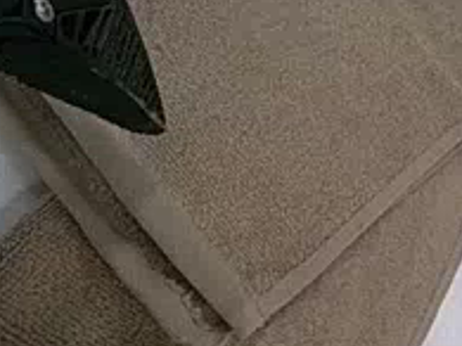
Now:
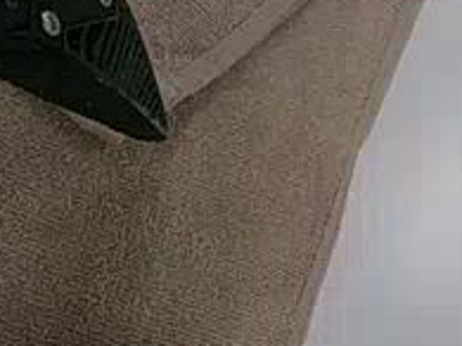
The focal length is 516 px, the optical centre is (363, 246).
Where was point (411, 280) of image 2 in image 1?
out of view
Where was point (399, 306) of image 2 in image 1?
out of view
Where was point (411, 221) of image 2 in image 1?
out of view
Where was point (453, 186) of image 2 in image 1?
out of view
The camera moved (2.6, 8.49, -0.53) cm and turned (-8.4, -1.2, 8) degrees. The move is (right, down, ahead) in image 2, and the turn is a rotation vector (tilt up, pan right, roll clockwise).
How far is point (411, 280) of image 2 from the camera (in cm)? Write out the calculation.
Match in image 1: out of view, so can't triangulate
Depth by eye ~ 26.9 cm
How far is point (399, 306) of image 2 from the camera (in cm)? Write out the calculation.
Match in image 1: out of view, so can't triangulate
Depth by eye ~ 26.2 cm
